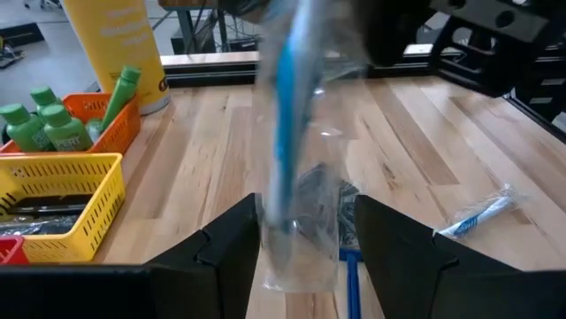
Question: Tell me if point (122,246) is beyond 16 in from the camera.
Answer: no

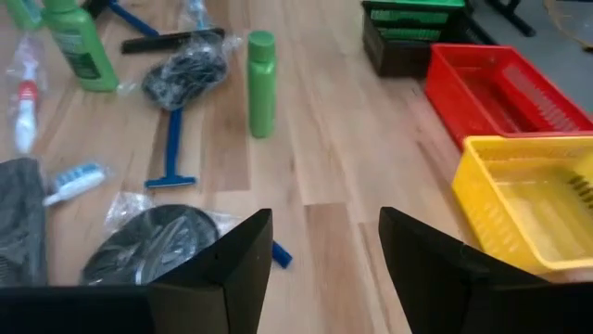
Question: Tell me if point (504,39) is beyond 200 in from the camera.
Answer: no

